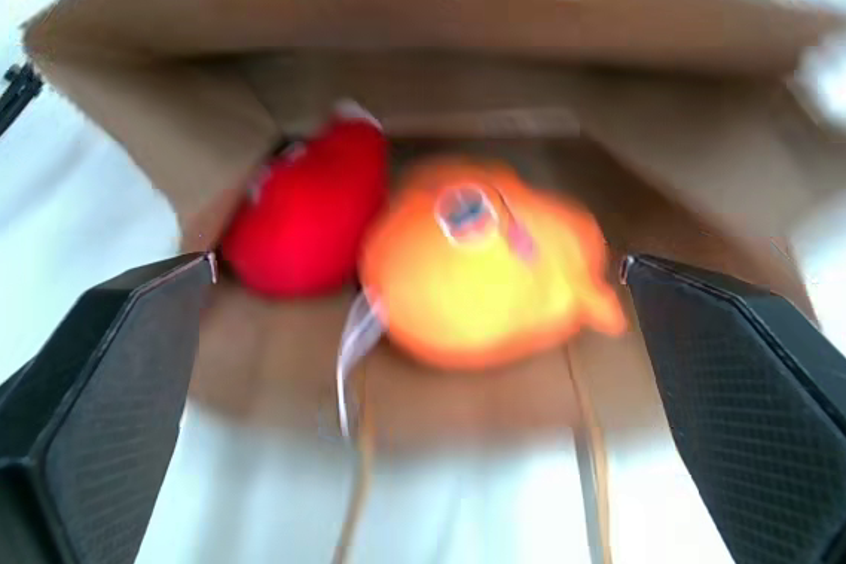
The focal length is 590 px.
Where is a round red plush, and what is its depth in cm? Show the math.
Pixel: (295, 234)
Edges: (256, 179), (365, 229)
Span in pixels = sqrt((365 - 256)**2 + (229 - 179)**2) = 120 px
True span ~ 4.6 cm
Depth = focal length * true span / span in pixels = 590 * 4.6 / 120 = 22.6 cm
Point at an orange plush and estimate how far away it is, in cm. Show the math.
Pixel: (483, 265)
Edges: (365, 288), (598, 229)
Span in pixels = sqrt((598 - 365)**2 + (288 - 229)**2) = 240 px
True span ~ 8.6 cm
Depth = focal length * true span / span in pixels = 590 * 8.6 / 240 = 21.1 cm
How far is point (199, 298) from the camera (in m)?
0.096
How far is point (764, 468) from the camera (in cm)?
6.5
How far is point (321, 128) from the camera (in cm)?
24.3
